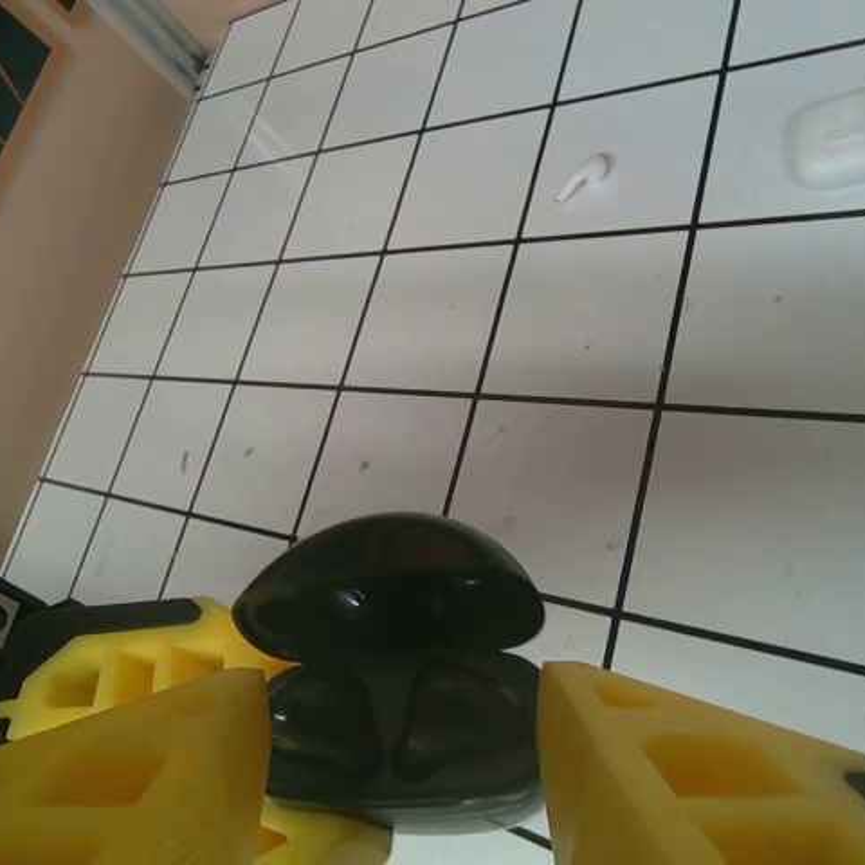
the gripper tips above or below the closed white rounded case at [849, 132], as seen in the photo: Below.
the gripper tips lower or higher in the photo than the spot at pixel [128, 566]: Lower.
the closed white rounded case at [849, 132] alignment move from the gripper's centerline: Right: 0.204 m, up: 0.055 m.
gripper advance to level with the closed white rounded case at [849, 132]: 0.276 m.
